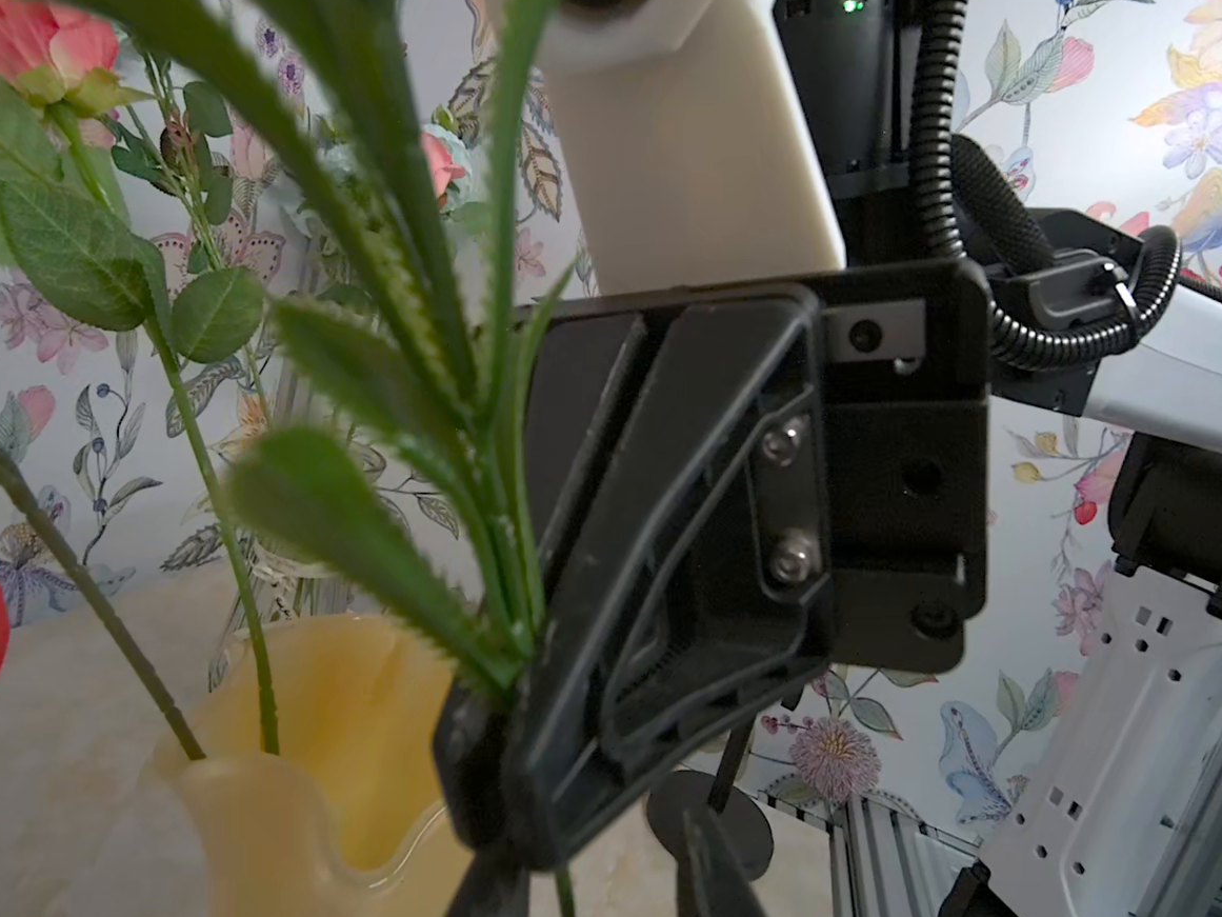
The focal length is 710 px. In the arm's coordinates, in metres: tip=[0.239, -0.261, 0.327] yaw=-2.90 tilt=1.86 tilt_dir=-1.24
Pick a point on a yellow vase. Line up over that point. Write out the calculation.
Yellow vase: pixel (332, 849)
Going straight down, the gripper lands at: (607, 850)
Offset right in the image ≈ -0.056 m
Offset up in the image ≈ 0.101 m
Image right, in the arm's axes = (cos(yaw), sin(yaw)) = (cos(-2.90), sin(-2.90)) = (-0.971, -0.239)
Image up, in the arm's axes = (-sin(yaw), cos(yaw)) = (0.239, -0.971)
Move = offset right × image right + offset up × image up = -0.056 × (-0.971, -0.239) + 0.101 × (0.239, -0.971) = (0.079, -0.085) m
Target = tip + move = (0.239, -0.261) + (0.079, -0.085) = (0.318, -0.346) m
Length of the move = √(0.079² + (-0.085)²) = 0.116 m
Already lined up (within 0.02 m)? 0.116 ≥ 0.02, so no
